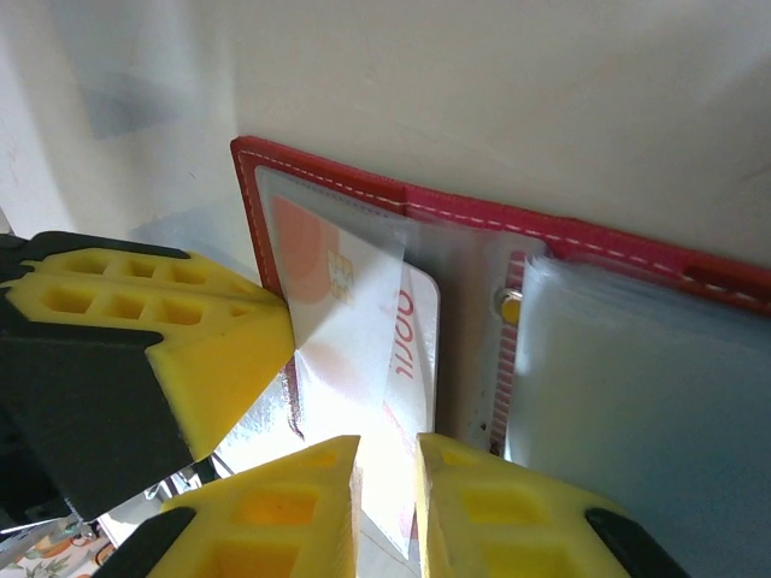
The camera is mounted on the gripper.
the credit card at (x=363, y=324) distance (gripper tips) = 1.1in
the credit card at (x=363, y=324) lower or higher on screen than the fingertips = higher
